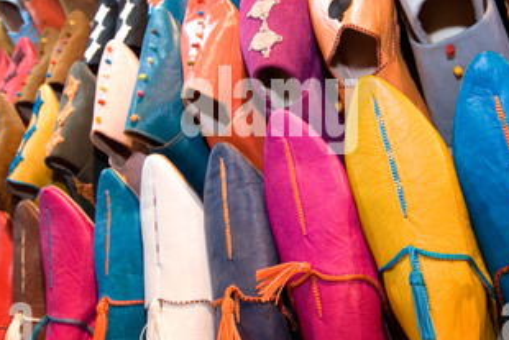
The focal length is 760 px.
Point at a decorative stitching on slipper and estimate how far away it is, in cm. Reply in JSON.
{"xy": [391, 158], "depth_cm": 50.3}
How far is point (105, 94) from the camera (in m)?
0.70
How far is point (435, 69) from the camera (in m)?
0.54
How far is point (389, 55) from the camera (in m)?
0.57
